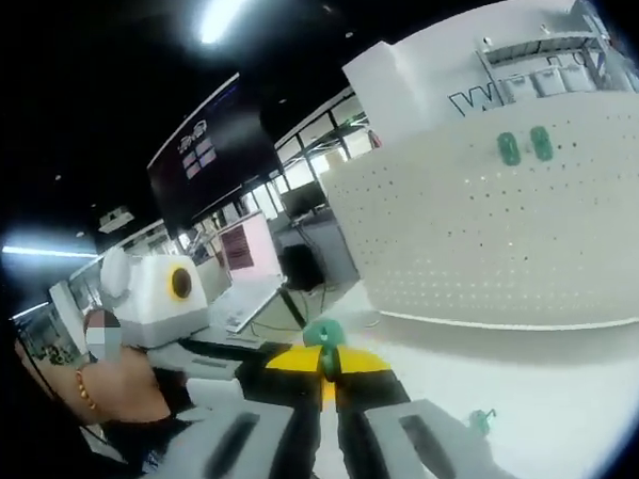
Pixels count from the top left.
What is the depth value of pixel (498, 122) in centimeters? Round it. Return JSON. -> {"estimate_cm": 19}
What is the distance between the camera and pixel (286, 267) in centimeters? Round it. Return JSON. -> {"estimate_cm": 285}
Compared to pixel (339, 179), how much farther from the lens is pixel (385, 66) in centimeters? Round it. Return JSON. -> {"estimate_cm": 161}
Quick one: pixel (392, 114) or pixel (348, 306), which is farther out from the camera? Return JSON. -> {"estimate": "pixel (392, 114)"}
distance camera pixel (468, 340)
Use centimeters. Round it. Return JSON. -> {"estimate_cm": 32}
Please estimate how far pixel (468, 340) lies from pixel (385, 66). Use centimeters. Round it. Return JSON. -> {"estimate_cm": 290}
